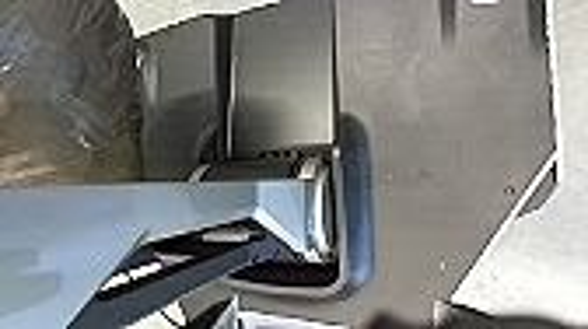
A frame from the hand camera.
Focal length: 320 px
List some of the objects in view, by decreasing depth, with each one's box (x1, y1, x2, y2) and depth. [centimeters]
- gray rectangular panel: [234, 0, 332, 158], 48.6 cm
- clear plastic bag: [0, 0, 140, 189], 26.0 cm

